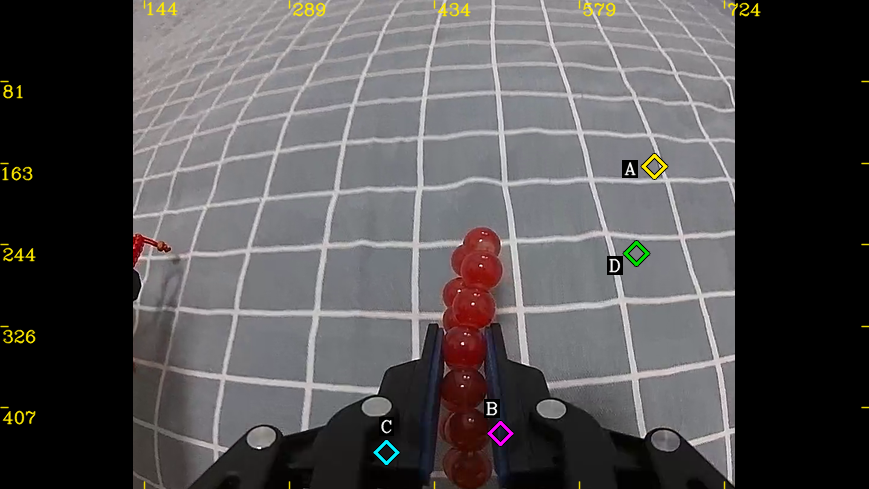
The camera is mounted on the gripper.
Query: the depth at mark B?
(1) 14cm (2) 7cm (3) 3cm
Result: (2)
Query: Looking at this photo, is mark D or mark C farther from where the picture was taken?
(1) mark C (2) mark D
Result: (2)
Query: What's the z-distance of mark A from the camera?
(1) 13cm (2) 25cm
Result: (2)
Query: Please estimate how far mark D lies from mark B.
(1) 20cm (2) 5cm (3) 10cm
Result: (1)
